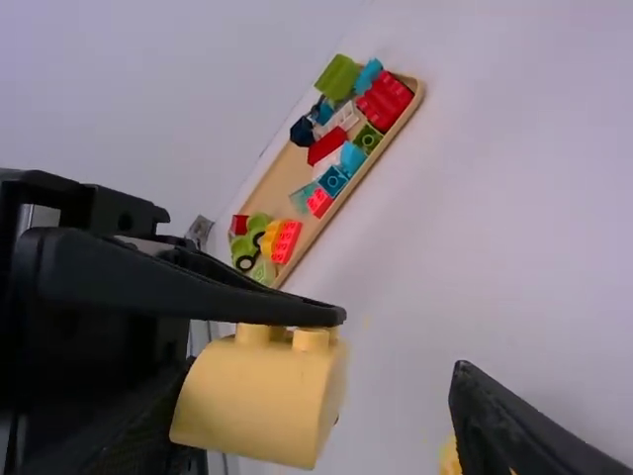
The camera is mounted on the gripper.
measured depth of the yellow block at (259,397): 8.5 centimeters
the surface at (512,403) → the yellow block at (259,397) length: 5.1 centimeters
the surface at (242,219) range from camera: 67.9 centimeters
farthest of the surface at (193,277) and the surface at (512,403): the surface at (193,277)
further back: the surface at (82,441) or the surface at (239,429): the surface at (239,429)
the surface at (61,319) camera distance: 10.8 centimeters
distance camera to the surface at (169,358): 14.2 centimeters
